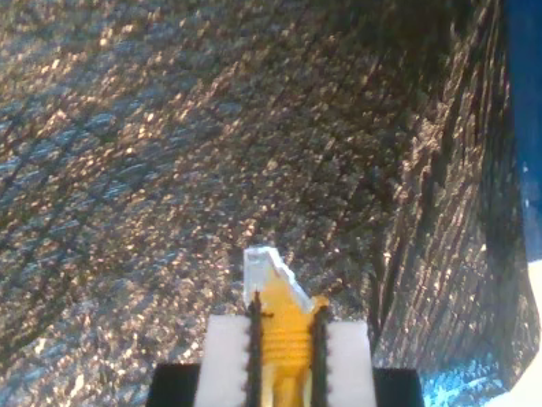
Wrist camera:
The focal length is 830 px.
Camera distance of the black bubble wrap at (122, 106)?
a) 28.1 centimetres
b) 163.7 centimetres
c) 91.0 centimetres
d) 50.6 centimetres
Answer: a) 28.1 centimetres
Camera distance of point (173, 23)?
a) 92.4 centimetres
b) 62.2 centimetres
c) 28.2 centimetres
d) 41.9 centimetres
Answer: c) 28.2 centimetres
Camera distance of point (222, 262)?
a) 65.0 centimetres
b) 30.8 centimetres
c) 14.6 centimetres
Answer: b) 30.8 centimetres
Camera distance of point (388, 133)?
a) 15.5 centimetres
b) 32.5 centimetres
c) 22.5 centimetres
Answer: b) 32.5 centimetres
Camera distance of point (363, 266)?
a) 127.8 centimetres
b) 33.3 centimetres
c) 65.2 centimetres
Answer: b) 33.3 centimetres
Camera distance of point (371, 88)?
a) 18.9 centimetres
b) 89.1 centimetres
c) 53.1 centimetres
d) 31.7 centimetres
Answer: d) 31.7 centimetres
